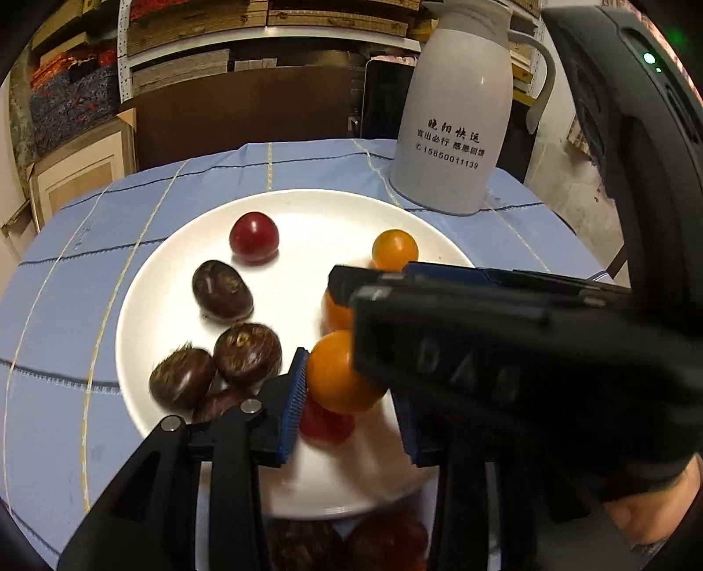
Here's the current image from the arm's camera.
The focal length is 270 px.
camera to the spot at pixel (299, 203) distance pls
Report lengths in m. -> 0.247 m
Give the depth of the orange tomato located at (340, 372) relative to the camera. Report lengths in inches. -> 3.7 in
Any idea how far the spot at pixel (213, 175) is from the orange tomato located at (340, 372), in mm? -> 369 mm
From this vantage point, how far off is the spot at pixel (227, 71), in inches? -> 26.2 in
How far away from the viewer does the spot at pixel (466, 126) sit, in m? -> 0.237 m
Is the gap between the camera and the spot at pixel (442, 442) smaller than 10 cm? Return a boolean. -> True
